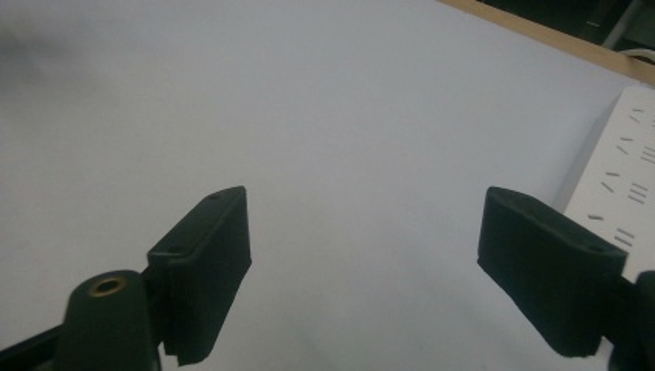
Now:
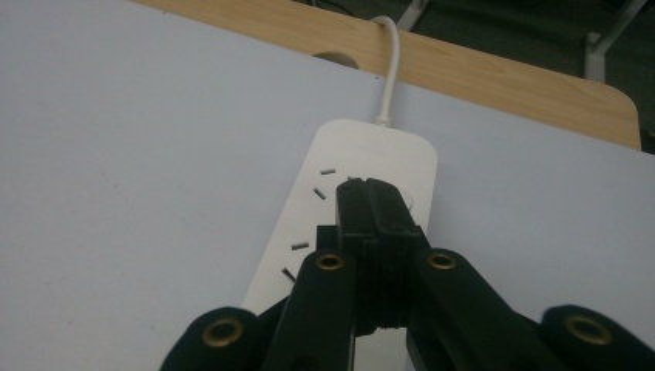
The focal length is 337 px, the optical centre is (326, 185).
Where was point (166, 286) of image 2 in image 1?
[498, 151]
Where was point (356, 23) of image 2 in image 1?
[606, 52]
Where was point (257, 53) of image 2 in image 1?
[536, 49]
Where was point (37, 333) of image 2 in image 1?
[423, 148]
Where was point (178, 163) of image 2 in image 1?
[492, 93]
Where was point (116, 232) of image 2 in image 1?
[458, 116]
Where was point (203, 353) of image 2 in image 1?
on the gripper
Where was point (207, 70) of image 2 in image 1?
[500, 50]
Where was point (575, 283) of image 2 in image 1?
out of view
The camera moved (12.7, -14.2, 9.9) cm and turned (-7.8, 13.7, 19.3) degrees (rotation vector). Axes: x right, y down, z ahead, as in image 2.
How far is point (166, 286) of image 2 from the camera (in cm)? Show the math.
In image 1: (498, 151)
Lens distortion: small
With the camera's turn undone = (498, 151) rotated by (7.8, -13.7, -19.3) degrees = (384, 69)
Shift in x = 384 - 166 = 218 px
Pixels from centre = 384 - 326 = 58 px
Depth = (focal length * move right - pixels from centre * move ahead) / shift = (337 * 12.7 - 58 * 9.9) / 218 = (4279.9 - 574.2) / 218 = 3705.7 / 218 = 17.0 cm
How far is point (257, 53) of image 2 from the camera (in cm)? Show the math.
In image 1: (536, 49)
Lens distortion: small
With the camera's turn undone = (536, 49) rotated by (7.8, -13.7, -19.3) degrees = (389, -40)
Shift in x = 389 - 257 = 132 px
Pixels from centre = 389 - 326 = 63 px
Depth = (focal length * move right - pixels from centre * move ahead) / shift = (337 * 12.7 - 63 * 9.9) / 132 = (4279.9 - 623.7) / 132 = 3656.2 / 132 = 27.7 cm
